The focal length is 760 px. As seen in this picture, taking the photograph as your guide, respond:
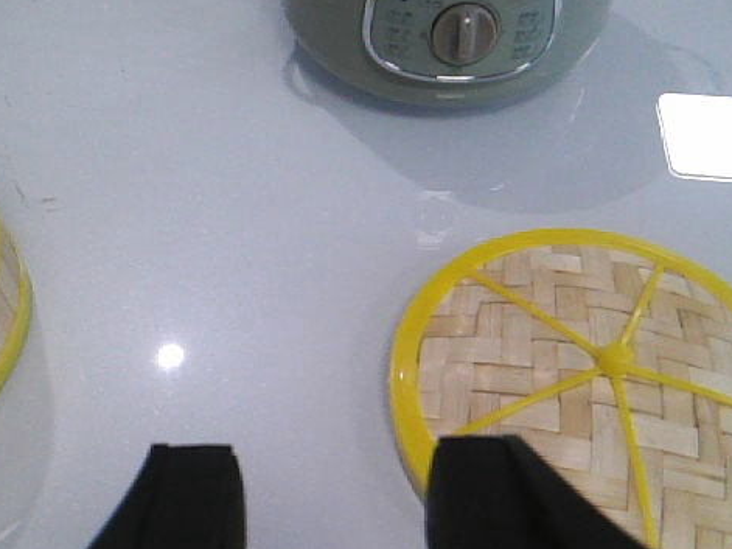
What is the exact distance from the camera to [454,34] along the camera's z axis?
47.8 centimetres

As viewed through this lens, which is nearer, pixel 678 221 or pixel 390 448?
pixel 390 448

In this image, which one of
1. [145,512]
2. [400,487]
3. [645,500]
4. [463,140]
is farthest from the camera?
[463,140]

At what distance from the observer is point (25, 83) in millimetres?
566

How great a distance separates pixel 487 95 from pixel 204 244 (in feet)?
0.710

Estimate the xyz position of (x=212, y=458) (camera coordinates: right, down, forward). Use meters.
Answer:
(-0.021, 0.025, 0.104)

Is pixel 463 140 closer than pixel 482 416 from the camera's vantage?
No

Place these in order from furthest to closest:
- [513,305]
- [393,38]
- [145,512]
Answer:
[393,38], [513,305], [145,512]

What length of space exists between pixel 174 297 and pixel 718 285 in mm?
319

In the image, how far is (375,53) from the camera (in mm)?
503

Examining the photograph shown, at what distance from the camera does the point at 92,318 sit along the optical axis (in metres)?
0.446

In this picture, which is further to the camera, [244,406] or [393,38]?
[393,38]

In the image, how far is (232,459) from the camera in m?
0.105

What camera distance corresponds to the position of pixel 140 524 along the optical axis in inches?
3.52

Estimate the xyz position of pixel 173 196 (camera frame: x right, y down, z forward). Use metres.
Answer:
(-0.129, -0.052, 0.506)

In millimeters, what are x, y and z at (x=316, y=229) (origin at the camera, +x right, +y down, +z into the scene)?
(-32, -29, 495)

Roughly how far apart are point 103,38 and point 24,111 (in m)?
0.095

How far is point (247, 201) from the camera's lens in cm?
50.7

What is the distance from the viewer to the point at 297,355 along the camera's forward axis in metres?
0.438

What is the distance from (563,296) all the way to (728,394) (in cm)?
9.4

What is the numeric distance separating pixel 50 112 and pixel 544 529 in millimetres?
542

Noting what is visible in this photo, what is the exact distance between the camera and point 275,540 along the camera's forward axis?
0.375m

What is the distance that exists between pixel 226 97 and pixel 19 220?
0.173 meters
